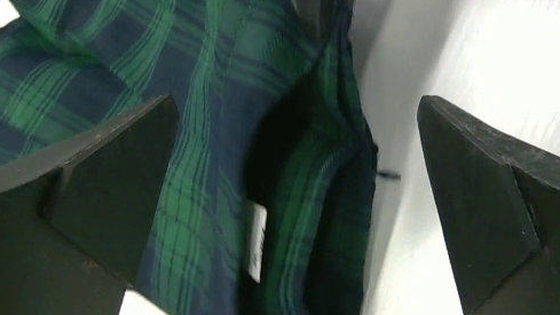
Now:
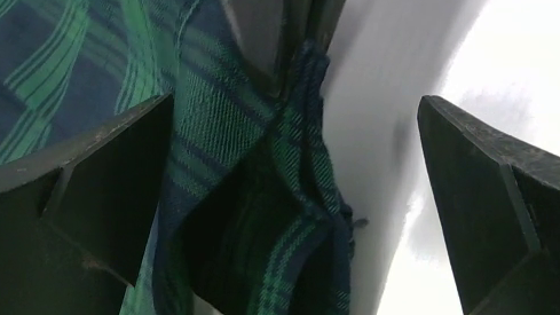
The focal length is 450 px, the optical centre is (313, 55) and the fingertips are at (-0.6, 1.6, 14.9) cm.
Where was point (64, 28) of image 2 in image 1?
[154, 26]
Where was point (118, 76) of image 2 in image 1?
[195, 55]
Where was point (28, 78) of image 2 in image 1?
[126, 65]
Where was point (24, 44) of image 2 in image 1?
[124, 41]
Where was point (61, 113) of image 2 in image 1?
[149, 88]
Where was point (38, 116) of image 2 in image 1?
[133, 92]
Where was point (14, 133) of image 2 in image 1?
[115, 106]
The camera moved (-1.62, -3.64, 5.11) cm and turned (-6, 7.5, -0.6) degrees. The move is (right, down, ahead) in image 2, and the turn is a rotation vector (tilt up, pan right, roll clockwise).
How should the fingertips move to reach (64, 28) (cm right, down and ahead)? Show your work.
Same point in image 1: (154, 26)
Lens distortion: small
Without the rotation = (154, 26) rotated by (6, -7.5, 0.6) degrees = (82, -27)
Disparity in y = -27 - 28 = -55 px
Pixels from centre = -27 - 55 = -82 px
Depth = (focal length * move down - pixels from centre * move ahead) / disparity = (450 * (-3.64) - (-82) * 5.11) / (-55) = (-1638 - (-419.02)) / (-55) = -1218.98 / (-55) = 22.2 cm
Right of the camera = (x - centre x) * depth / focal length = (64 - 313) * 22.2 / 450 = -12.3 cm
Down from the camera = (y - centre y) * depth / focal length = (28 - 55) * 22.2 / 450 = -1.3 cm
Offset = (right, down, depth) - fingertips = (-12.3, -1.3, 22.2) - (-0.6, 1.6, 14.9) = (-11.7, -2.9, 7.3) cm
Between the fingers? no
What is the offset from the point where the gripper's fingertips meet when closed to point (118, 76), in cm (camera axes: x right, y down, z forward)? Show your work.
Same point in image 1: (195, 55)
Lens distortion: small
Without the rotation = (195, 55) rotated by (6, -7.5, 0.6) degrees = (129, 5)
Disparity in y = 5 - 76 = -71 px
Pixels from centre = 5 - 55 = -50 px
Depth = (focal length * move down - pixels from centre * move ahead) / disparity = (450 * (-3.64) - (-50) * 5.11) / (-71) = (-1638 - (-255.5)) / (-71) = -1382.5 / (-71) = 19.5 cm
Right of the camera = (x - centre x) * depth / focal length = (118 - 313) * 19.5 / 450 = -8.4 cm
Down from the camera = (y - centre y) * depth / focal length = (76 - 55) * 19.5 / 450 = 0.9 cm
Offset = (right, down, depth) - fingertips = (-8.4, 0.9, 19.5) - (-0.6, 1.6, 14.9) = (-7.8, -0.7, 4.6) cm
Between the fingers? no
